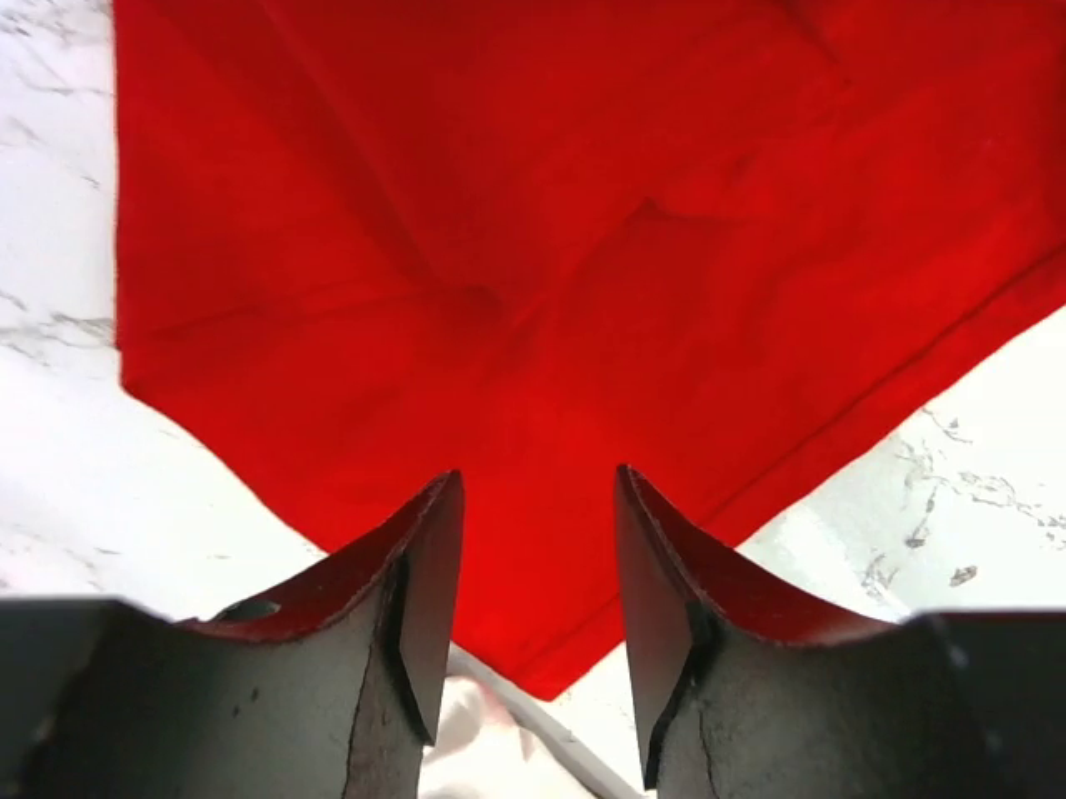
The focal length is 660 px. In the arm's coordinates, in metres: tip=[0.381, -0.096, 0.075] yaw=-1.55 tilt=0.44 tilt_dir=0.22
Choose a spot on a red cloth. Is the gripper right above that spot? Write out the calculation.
Red cloth: pixel (530, 245)
Spot straight below the gripper: (555, 376)
Error right in the picture ≈ -0.006 m
Error up in the picture ≈ 0.042 m
Picture right, in the arm's axes = (cos(yaw), sin(yaw)) = (cos(-1.55), sin(-1.55)) = (0.021, -1.000)
Picture up, in the arm's axes = (-sin(yaw), cos(yaw)) = (1.000, 0.021)
Move = error right · picture right + error up · picture up = -0.006 · (0.021, -1.000) + 0.042 · (1.000, 0.021) = (0.042, 0.007) m
New position = tip + move = (0.381, -0.096) + (0.042, 0.007) = (0.423, -0.089) m
Length of the move = √(0.042² + 0.007²) = 0.043 m
Lined up (within 0.02 m)? 0.043 ≥ 0.02, so no
